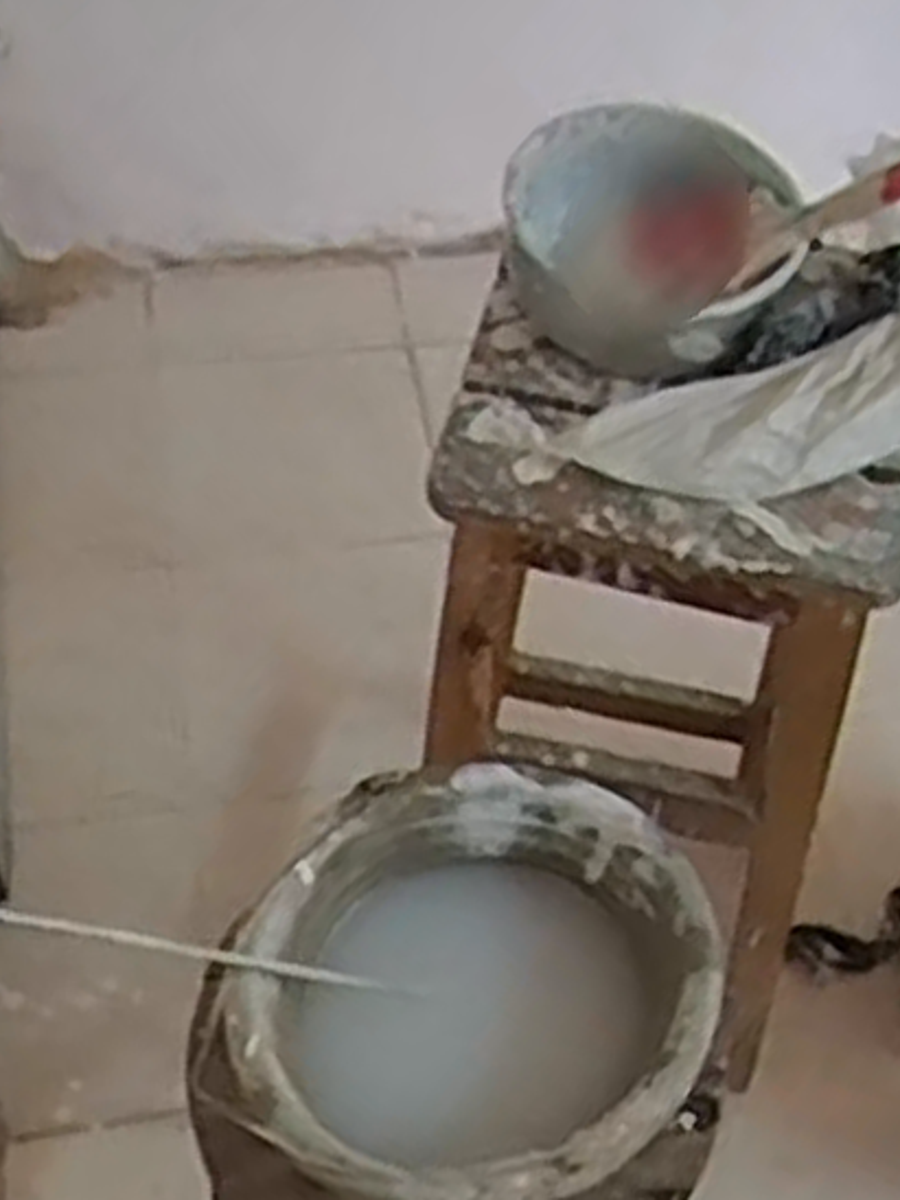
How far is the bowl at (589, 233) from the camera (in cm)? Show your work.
Edge pixels: (505, 249), (808, 249)
Actual size ≈ 18.9 cm
Apparent size = 808 − 505 = 303 px
Focal length ≈ 1660 px
Distance from the camera = focal length × actual size / apparent size = 1660 × 18.9 / 303 = 103.5 cm
